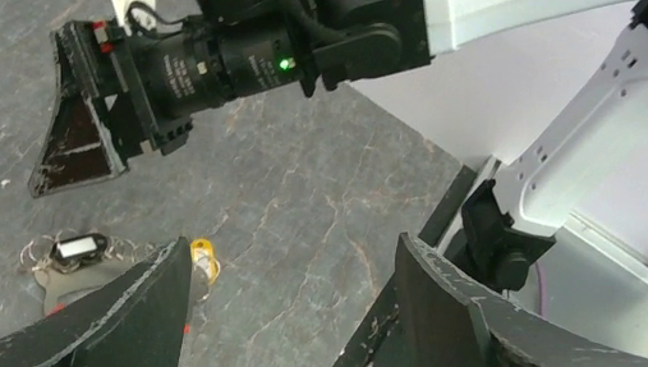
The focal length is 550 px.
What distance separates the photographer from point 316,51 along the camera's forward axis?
1.143 feet

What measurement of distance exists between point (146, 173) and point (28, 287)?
177mm

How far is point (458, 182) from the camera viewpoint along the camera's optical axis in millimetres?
799

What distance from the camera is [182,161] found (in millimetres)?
620

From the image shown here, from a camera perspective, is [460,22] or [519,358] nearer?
[519,358]

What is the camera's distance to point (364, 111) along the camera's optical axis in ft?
2.736

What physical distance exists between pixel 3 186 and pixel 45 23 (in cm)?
28.3

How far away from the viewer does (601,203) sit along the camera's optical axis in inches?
32.55

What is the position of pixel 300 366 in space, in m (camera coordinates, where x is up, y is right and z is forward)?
(-0.167, -0.022, 0.505)

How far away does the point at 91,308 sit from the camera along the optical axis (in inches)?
3.72

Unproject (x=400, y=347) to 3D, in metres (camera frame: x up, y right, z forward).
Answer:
(-0.165, 0.077, 0.561)

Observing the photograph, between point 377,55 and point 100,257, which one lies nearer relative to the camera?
point 377,55

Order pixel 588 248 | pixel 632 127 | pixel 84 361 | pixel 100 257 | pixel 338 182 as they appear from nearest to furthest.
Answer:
pixel 84 361 < pixel 632 127 < pixel 100 257 < pixel 338 182 < pixel 588 248

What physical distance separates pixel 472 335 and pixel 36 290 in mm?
459

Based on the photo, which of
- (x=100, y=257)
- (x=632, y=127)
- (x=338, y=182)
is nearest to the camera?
(x=632, y=127)

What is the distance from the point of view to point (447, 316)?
10.3cm

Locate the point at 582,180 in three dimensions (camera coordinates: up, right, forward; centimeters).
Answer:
(0.2, 22.3, 48.6)

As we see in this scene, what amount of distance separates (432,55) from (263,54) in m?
0.111

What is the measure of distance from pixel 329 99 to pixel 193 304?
1.359ft

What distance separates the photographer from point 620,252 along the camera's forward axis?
822mm

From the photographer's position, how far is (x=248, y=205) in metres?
0.616

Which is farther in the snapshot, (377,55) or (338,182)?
(338,182)

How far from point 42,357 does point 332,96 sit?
2.536 feet
